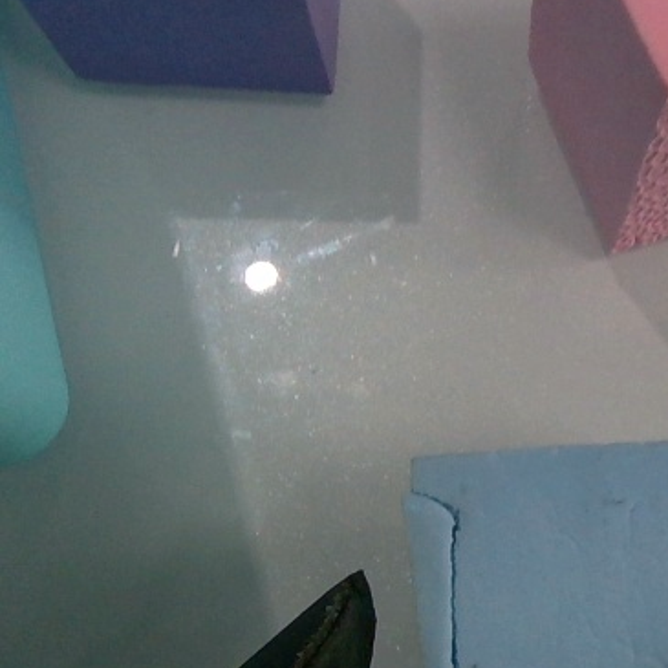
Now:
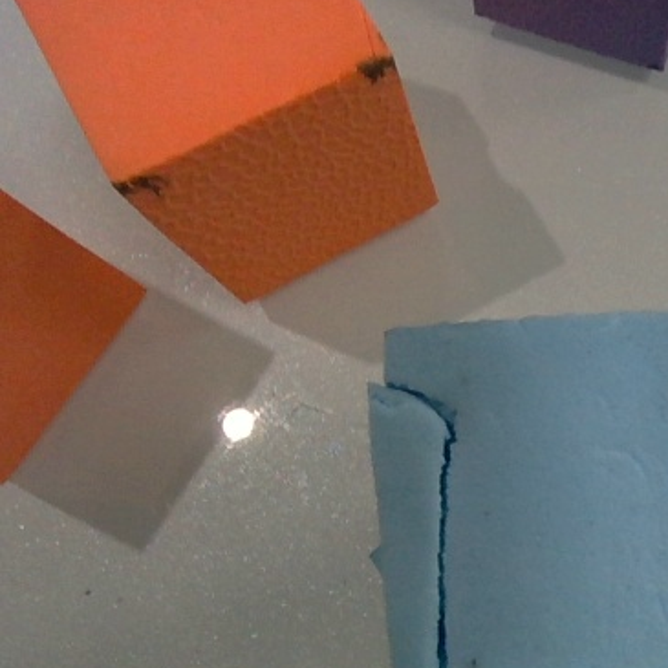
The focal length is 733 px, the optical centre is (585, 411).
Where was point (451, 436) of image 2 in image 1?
moved
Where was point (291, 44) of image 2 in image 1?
out of view
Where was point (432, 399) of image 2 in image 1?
moved
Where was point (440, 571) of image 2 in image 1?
moved
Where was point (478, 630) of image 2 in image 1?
moved
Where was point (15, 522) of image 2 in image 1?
out of view
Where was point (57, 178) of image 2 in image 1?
out of view
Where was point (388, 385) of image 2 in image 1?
moved
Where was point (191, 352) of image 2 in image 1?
out of view
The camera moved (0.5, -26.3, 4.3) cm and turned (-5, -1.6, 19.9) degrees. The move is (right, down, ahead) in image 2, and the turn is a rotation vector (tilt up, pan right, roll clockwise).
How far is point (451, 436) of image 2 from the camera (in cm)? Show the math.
Same point in image 1: it moved, so can't triangulate
Depth by eye: about 6.4 cm
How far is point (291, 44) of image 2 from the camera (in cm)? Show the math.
Same point in image 1: out of view, so can't triangulate
Depth by eye: about 14.4 cm
